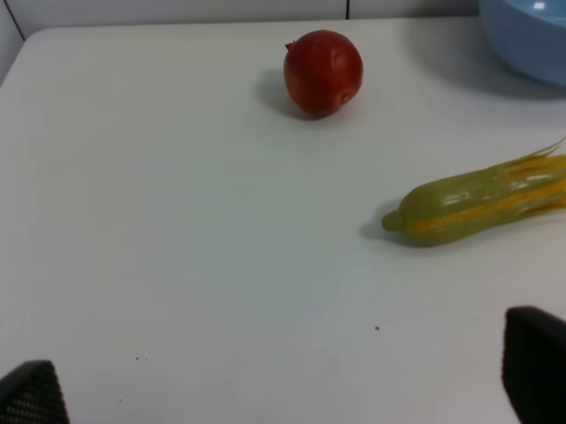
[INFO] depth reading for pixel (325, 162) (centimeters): 44.9
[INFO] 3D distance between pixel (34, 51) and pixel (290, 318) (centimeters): 42.3
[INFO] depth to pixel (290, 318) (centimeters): 35.3
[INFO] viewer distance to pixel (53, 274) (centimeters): 38.2
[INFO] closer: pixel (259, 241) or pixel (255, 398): pixel (255, 398)
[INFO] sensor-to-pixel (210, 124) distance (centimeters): 48.6
